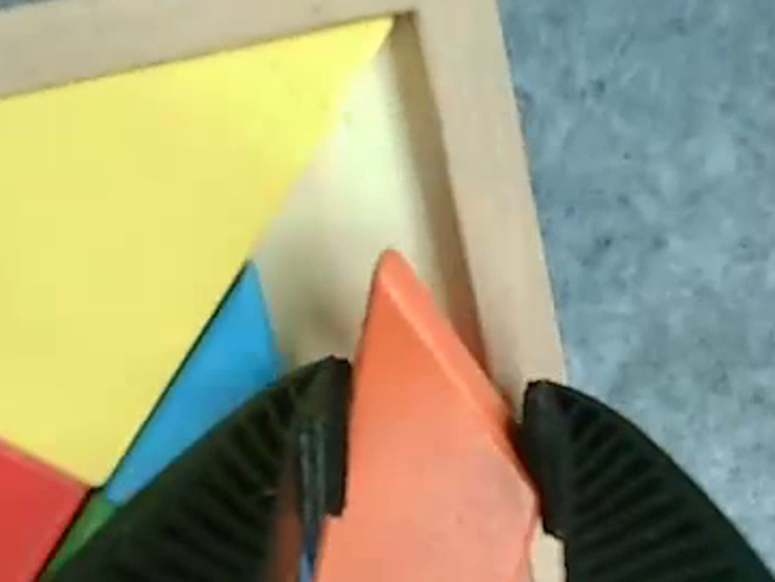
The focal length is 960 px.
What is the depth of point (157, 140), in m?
0.113
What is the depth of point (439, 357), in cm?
11.1
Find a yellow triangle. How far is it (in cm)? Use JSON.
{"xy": [20, 258], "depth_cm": 11.4}
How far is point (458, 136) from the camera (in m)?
0.119
